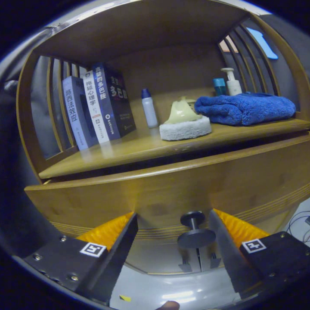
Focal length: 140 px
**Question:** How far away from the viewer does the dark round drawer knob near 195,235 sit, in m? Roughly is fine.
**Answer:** 0.10 metres

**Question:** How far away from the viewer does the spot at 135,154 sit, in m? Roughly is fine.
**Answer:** 0.18 metres

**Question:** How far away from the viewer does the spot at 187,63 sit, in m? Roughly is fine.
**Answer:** 0.41 metres

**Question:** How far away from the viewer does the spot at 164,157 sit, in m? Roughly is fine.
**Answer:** 0.17 metres

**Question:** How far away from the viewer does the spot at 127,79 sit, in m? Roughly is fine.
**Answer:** 0.45 metres

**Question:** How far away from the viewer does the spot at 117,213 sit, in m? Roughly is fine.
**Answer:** 0.15 metres

